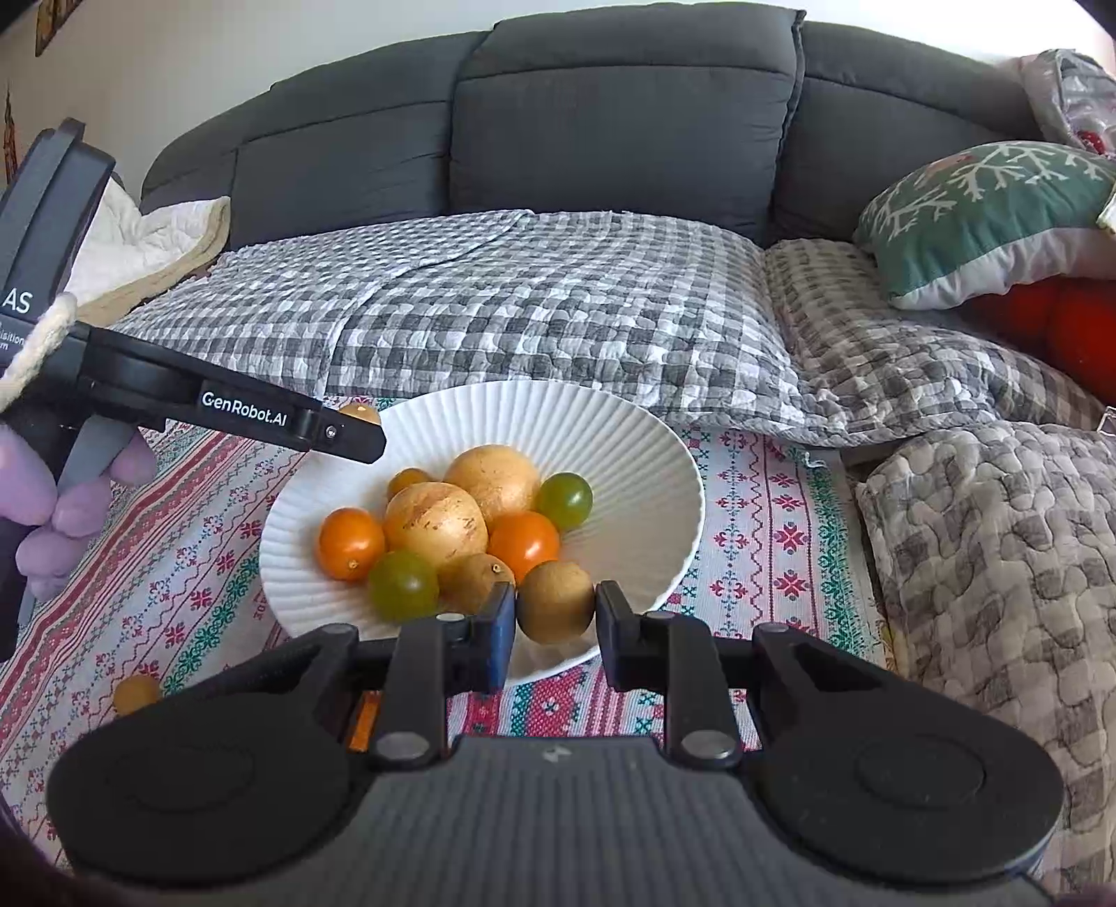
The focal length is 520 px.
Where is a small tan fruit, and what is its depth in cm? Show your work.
Pixel: (556, 593)
Edges: (555, 561), (555, 643)
Apparent size = 643 - 561 = 82 px
Physical size: about 2.3 cm
Distance = focal length * physical size / apparent size = 520 * 2.3 / 82 = 14.6 cm
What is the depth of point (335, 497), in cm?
26.5
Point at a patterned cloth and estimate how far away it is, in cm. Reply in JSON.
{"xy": [168, 599], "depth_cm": 23.9}
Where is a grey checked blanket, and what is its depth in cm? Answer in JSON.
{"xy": [683, 319], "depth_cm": 35.8}
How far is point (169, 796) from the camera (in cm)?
3.7
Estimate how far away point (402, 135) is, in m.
0.803
